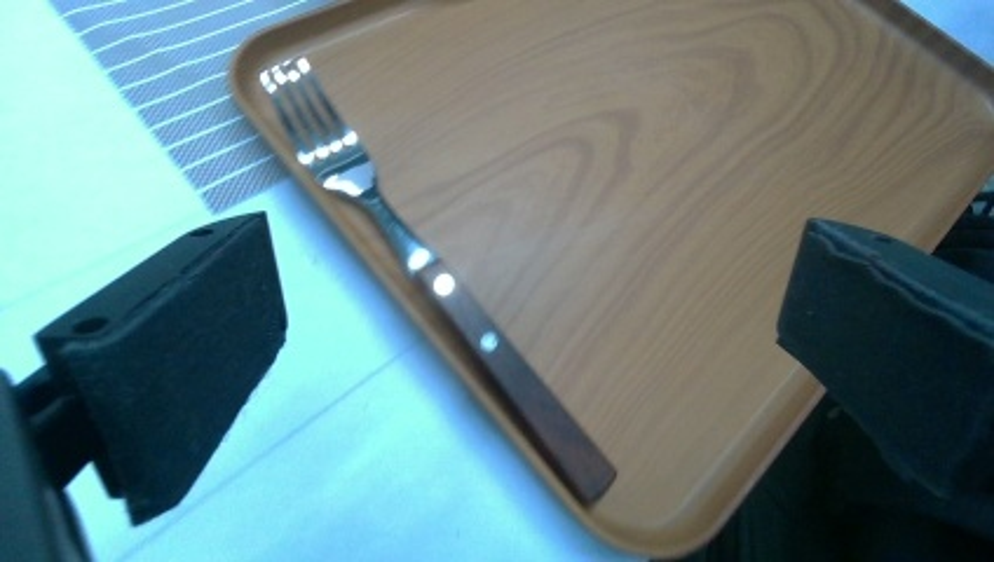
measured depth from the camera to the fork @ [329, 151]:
20.9cm
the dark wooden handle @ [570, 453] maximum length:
10.1cm
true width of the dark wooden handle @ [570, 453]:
1.4cm
